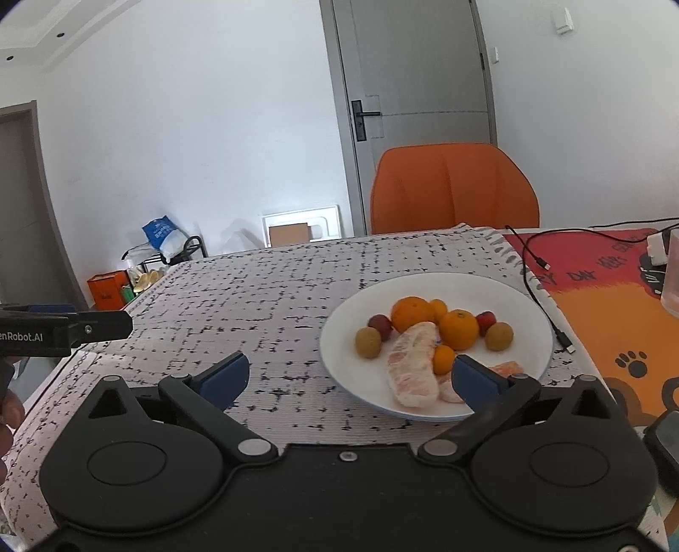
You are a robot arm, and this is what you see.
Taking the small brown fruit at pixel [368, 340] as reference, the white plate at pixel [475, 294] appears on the right side in the photo.
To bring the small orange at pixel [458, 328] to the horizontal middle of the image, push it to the left.
